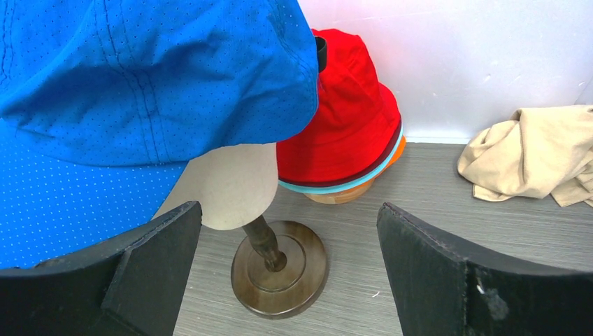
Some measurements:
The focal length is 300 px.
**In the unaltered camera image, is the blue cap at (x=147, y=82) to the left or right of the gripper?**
Left.

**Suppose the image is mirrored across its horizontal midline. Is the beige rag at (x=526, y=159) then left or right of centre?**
Right.

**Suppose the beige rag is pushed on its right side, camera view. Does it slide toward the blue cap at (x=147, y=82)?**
Yes.

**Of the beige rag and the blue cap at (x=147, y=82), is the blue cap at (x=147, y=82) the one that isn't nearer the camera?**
No.

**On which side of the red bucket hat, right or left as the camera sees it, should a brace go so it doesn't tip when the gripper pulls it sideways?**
Left.

